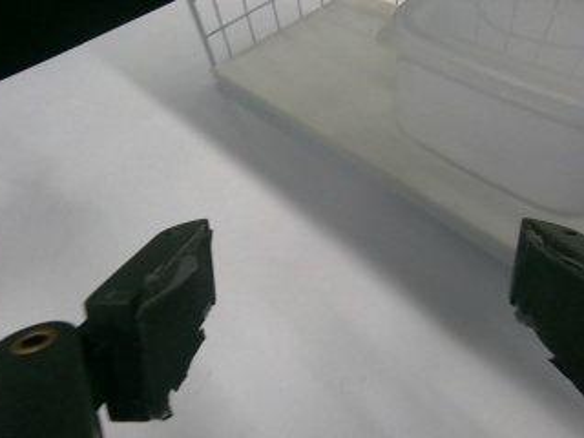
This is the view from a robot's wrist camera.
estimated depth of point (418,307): 17.7cm
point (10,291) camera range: 22.8cm
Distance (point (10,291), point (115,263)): 5.8cm
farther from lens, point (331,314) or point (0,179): Point (0,179)
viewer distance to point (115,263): 22.7cm
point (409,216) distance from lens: 20.8cm
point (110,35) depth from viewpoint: 40.3cm
